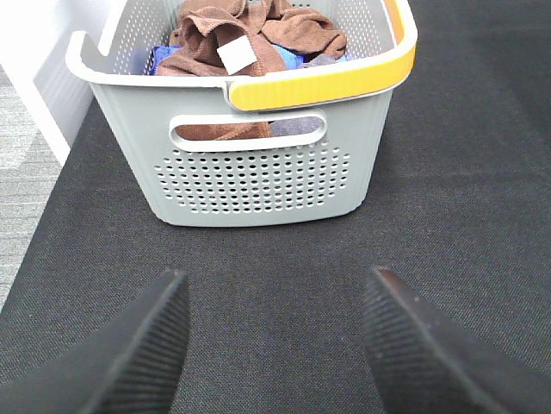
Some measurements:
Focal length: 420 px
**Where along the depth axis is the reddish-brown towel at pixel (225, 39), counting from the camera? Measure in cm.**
41.9 centimeters

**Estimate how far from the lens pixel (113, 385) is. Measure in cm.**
7.2 centimeters

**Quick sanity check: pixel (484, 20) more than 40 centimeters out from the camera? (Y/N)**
Y

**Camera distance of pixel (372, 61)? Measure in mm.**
294 millimeters

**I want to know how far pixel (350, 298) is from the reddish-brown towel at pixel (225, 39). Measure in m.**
0.275 meters

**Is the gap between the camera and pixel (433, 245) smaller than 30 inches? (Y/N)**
Y

